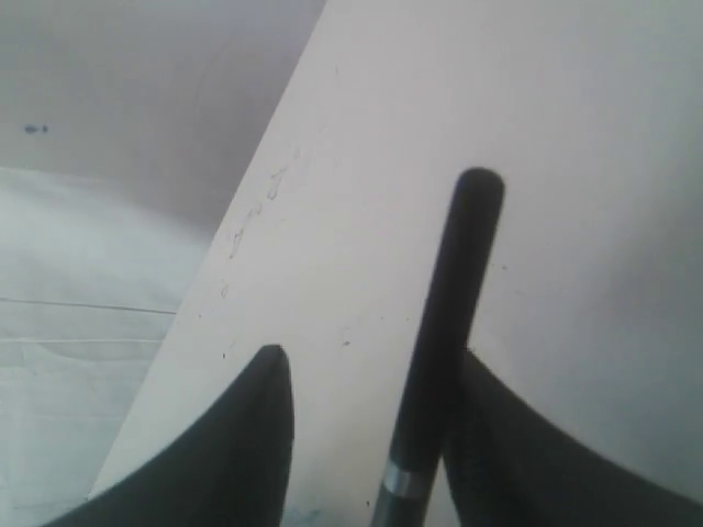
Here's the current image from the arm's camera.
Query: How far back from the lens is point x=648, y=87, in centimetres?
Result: 11.2 centimetres
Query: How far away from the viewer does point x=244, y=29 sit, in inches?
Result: 12.9 inches
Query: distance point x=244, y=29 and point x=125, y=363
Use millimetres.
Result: 379 millimetres
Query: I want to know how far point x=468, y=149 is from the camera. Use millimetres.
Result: 153 millimetres
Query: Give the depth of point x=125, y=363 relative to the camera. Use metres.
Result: 0.556 metres
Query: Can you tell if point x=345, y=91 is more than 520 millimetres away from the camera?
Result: no
